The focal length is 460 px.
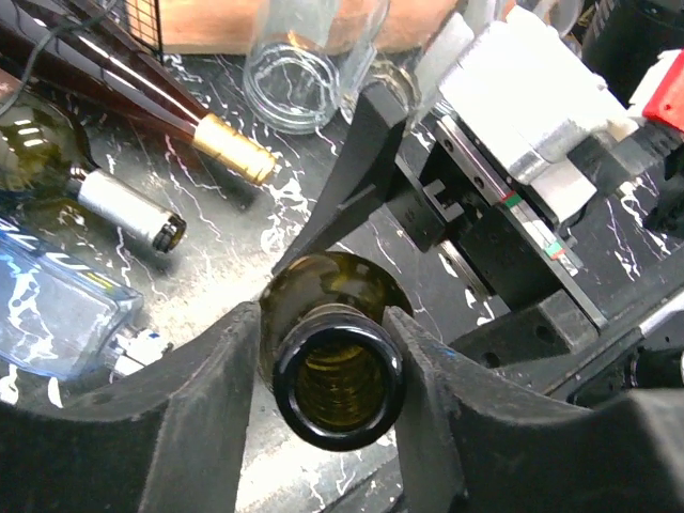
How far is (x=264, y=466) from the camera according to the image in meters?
0.343

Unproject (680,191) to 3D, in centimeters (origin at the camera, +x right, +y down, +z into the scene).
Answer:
(15.7, -3.0, 21.8)

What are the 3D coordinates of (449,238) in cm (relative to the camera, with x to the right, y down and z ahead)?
(5.8, -0.9, 25.2)

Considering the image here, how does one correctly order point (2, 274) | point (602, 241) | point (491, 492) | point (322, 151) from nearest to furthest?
point (491, 492), point (2, 274), point (322, 151), point (602, 241)

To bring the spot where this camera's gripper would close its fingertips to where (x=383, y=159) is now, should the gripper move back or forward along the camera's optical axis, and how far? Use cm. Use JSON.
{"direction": "forward", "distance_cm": 6.3}

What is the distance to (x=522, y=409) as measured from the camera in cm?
6.9

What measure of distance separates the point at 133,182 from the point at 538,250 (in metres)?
0.321

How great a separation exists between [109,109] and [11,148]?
8.4cm

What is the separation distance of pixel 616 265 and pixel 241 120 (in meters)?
0.429

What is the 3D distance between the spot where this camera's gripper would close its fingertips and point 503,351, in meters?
0.087

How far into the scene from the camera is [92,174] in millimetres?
304

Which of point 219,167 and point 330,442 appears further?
point 219,167

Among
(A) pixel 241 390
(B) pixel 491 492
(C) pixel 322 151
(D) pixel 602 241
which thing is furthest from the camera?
(D) pixel 602 241

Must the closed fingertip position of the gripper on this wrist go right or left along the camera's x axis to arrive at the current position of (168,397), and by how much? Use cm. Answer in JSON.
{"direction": "left", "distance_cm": 2.1}

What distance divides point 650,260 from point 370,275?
1.573 feet

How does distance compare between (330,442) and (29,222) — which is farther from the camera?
(29,222)

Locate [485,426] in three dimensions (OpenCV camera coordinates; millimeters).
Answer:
(17, 20, 54)

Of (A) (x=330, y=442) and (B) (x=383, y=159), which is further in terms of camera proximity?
(B) (x=383, y=159)

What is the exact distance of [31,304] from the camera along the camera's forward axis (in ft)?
0.825

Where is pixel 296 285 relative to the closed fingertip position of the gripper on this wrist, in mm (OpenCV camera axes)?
(-11, -7, 42)

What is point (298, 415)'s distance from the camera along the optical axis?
0.111m

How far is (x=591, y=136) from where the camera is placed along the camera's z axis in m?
0.123

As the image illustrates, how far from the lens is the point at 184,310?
35.6cm

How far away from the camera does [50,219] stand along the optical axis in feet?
1.127

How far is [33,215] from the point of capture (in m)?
0.340

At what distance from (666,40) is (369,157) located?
0.115 meters

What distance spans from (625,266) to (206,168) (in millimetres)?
459
